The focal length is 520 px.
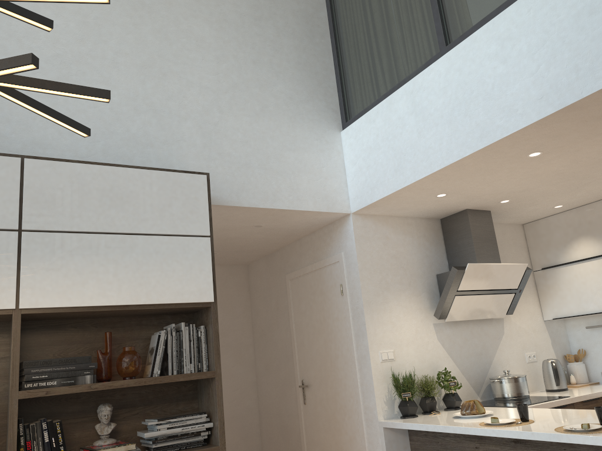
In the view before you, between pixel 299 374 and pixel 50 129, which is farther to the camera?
pixel 299 374

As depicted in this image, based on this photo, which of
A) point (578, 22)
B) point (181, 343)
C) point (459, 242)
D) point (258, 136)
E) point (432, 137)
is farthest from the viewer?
point (459, 242)

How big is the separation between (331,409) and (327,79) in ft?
8.93

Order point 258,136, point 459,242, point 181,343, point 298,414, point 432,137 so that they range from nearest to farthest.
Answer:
point 181,343 < point 432,137 < point 258,136 < point 459,242 < point 298,414

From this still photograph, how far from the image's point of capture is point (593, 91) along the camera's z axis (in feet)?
8.08

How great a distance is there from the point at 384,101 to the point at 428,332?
6.07 ft

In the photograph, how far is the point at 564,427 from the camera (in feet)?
8.51

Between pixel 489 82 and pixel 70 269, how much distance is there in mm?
2511

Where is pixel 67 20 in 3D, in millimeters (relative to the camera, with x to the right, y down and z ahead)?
(-1511, -1329, 3371)

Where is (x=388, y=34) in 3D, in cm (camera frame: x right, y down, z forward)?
(65, -142, 388)

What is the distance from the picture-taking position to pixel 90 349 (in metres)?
2.90

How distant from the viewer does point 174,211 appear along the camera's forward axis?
3.02 meters

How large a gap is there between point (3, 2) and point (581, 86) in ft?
7.95

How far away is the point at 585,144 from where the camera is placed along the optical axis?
3135 millimetres

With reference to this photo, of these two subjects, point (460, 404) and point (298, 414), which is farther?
point (298, 414)

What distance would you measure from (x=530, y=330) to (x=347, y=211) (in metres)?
2.17

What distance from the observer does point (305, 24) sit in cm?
442

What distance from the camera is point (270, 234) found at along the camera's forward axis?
4488mm

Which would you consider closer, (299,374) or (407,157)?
(407,157)

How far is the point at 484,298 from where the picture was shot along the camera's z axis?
431 cm

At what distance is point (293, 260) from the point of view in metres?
4.89

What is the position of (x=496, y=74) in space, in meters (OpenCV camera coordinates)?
(1.11, -0.86, 2.95)

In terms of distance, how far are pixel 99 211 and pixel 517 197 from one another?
123 inches
